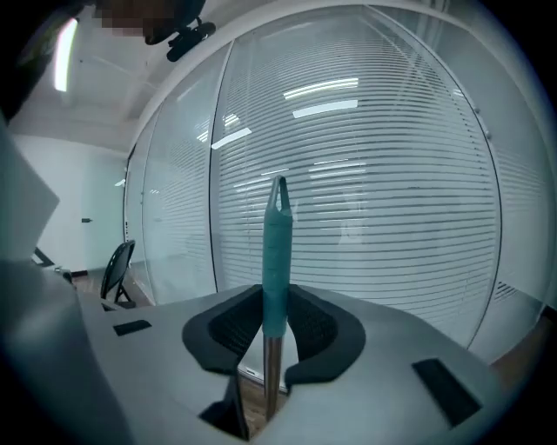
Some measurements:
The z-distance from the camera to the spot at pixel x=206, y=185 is 19.8 in.
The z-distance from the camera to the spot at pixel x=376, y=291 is 10.8 in.
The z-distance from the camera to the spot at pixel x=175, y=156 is 25.1 in.
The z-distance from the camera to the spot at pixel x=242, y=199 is 17.3 in.
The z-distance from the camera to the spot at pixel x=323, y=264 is 13.2 in.
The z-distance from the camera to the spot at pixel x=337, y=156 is 12.4 in.
